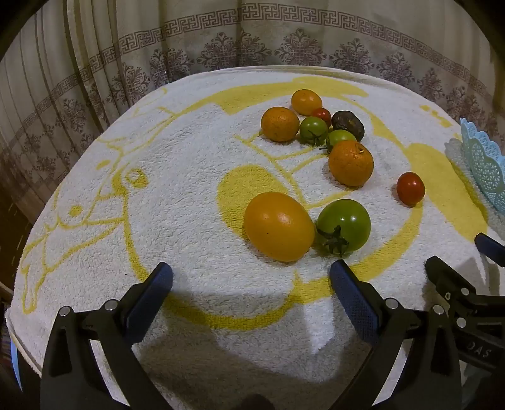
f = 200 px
1. In the OpenGL convention, where the camera looks down the negative z axis, which object has the more negative z value, the orange-yellow fruit located at [279, 121] or the yellow-orange tomato located at [277, 225]?
the orange-yellow fruit
2. If things can only be pushed leftward in the camera's view, which of the red tomato located at [411, 191] or the orange-yellow fruit located at [279, 121] should be pushed to widen the gap between them?
the orange-yellow fruit
3. Held up as a printed transparency and seen from its printed side, which side of the red tomato located at [411, 191] would the orange-yellow fruit located at [279, 121] be on, right or left?
left
4. Suppose a camera move to centre the green tomato located at [342, 225] is too small. Which side of centre will the green tomato located at [342, 225] still be on, right or left?
right
5. Moving at the same steady speed straight from the camera, which could the gripper reach last, the yellow-orange tomato located at [277, 225] or the orange-yellow fruit located at [279, 121]?
the orange-yellow fruit
